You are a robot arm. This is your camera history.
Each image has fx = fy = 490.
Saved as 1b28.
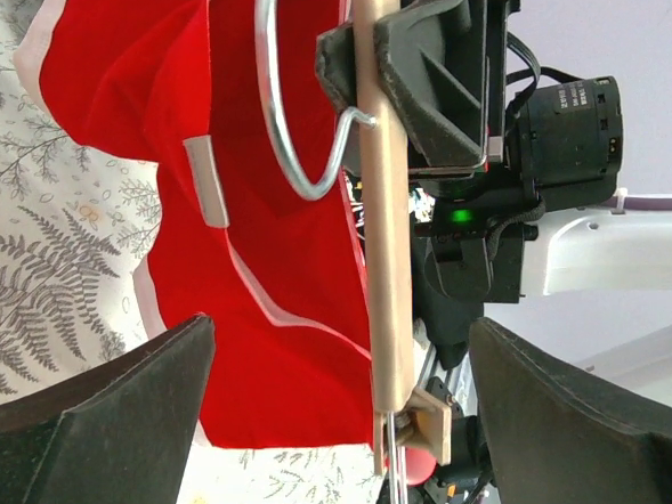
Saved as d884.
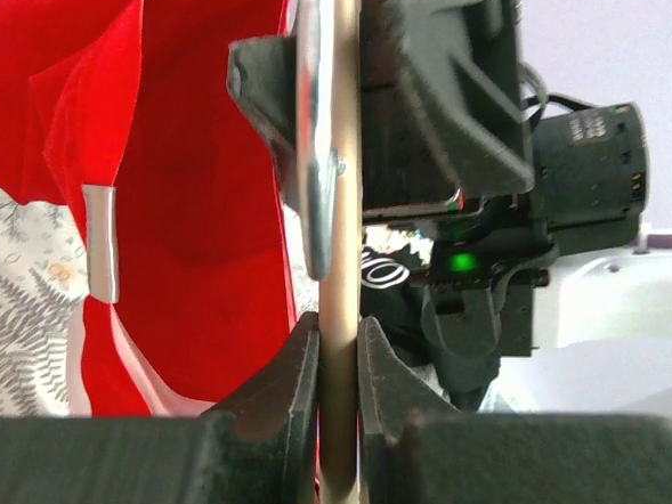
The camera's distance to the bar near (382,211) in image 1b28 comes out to 15.5 cm.
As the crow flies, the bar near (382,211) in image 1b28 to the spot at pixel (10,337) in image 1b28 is 25.8 cm.
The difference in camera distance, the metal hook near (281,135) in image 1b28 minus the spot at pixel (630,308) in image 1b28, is -55.3 cm.
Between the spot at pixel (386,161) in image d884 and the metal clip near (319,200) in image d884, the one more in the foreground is the metal clip near (319,200) in image d884.
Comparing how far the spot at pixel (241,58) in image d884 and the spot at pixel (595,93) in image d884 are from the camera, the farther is the spot at pixel (595,93) in image d884.
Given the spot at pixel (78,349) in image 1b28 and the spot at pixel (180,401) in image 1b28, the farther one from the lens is the spot at pixel (78,349) in image 1b28.
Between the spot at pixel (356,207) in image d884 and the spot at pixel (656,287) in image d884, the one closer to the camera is the spot at pixel (356,207) in image d884.
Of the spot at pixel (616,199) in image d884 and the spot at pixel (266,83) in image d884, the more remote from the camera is the spot at pixel (616,199) in image d884.
